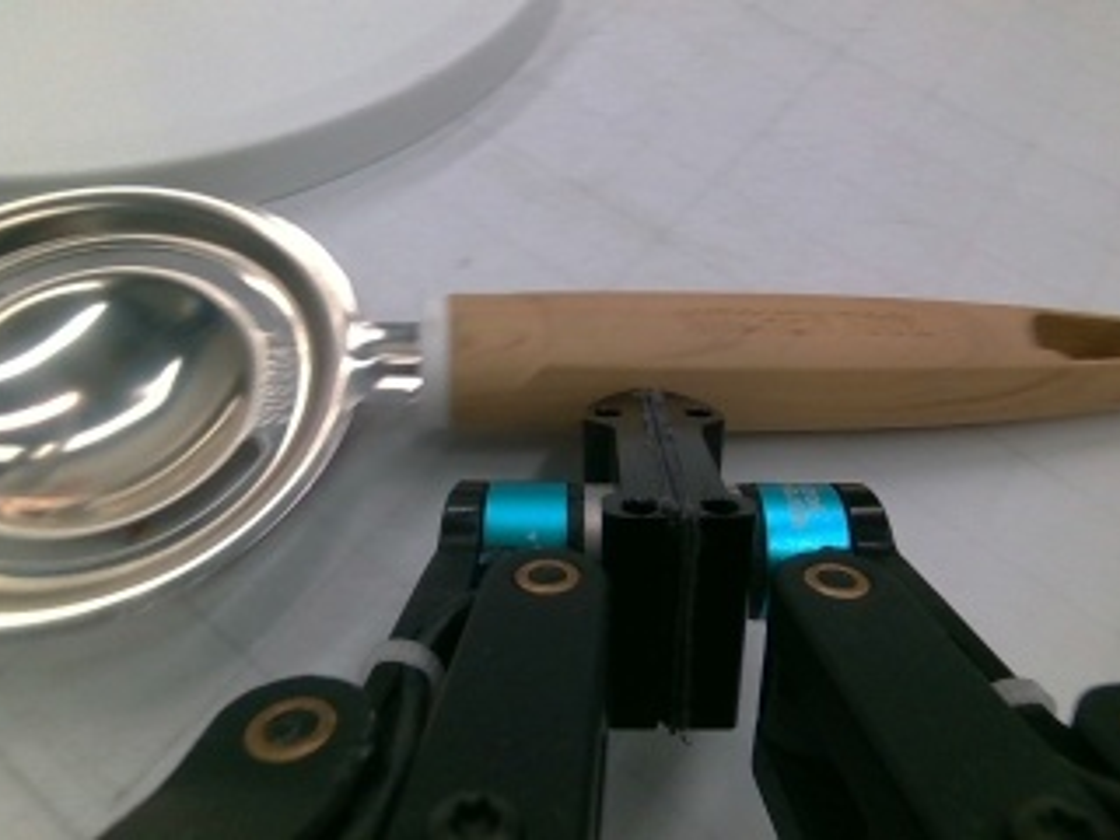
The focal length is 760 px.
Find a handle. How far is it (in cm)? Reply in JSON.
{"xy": [806, 362], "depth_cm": 10.2}
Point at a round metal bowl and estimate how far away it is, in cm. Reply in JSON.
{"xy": [96, 383], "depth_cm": 11.0}
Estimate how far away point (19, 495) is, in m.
0.101
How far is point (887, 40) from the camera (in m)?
0.183
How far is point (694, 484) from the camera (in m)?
0.074
